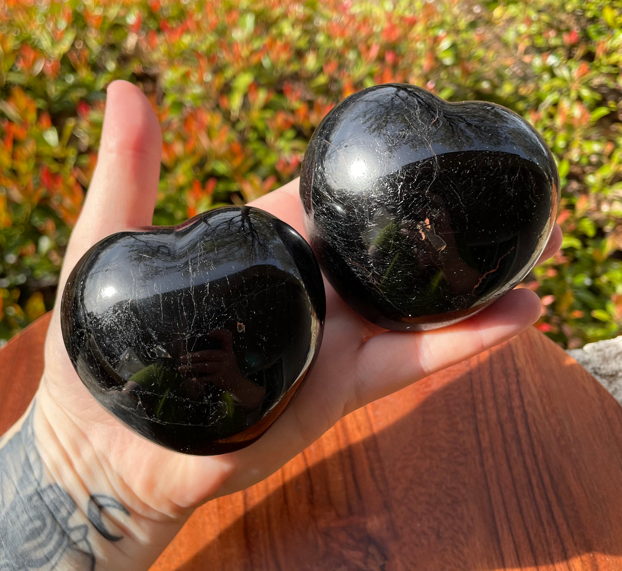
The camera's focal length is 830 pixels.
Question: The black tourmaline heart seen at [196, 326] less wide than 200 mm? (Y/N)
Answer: Y

